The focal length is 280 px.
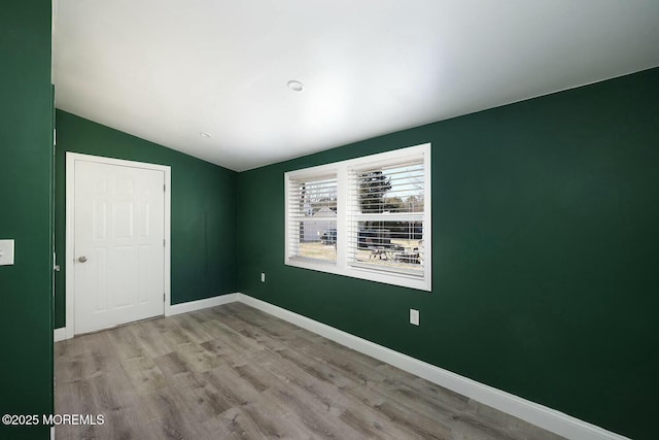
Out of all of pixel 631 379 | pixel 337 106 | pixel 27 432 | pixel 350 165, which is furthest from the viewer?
pixel 350 165

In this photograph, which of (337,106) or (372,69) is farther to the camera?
(337,106)

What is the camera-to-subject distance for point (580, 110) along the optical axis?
70.6 inches

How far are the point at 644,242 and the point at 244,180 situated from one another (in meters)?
4.58

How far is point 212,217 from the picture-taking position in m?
4.56

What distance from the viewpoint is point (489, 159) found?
216cm

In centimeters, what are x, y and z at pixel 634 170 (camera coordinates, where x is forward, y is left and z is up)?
(163, -176, 28)

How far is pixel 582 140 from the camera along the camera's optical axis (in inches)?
70.3

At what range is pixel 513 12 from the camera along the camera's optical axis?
4.22 ft

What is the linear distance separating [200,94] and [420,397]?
10.1 feet

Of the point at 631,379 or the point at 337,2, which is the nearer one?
the point at 337,2

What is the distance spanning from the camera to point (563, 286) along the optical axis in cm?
184

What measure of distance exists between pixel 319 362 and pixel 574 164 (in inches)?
102

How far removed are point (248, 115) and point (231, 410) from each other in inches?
97.9

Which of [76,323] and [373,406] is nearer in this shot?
[373,406]

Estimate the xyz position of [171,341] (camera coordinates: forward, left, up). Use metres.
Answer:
(3.20, 1.79, -1.37)

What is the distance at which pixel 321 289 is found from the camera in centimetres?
344

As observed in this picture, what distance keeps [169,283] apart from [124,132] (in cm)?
213

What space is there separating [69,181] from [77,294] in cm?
133

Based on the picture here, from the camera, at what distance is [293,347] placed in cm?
306

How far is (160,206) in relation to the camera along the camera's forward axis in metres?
4.00

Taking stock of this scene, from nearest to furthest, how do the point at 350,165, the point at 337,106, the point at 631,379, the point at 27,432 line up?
the point at 27,432 → the point at 631,379 → the point at 337,106 → the point at 350,165

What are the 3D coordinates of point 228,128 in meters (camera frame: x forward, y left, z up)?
(3.11, 1.12, 1.01)
